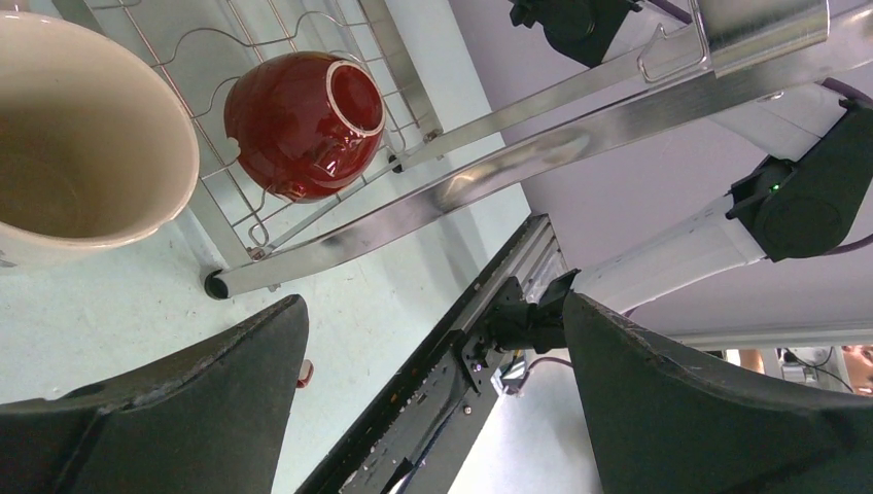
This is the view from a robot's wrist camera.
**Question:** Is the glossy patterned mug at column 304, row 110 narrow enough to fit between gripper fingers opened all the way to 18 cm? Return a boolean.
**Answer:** True

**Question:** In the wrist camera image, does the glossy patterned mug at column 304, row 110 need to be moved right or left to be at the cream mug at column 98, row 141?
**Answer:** Left.

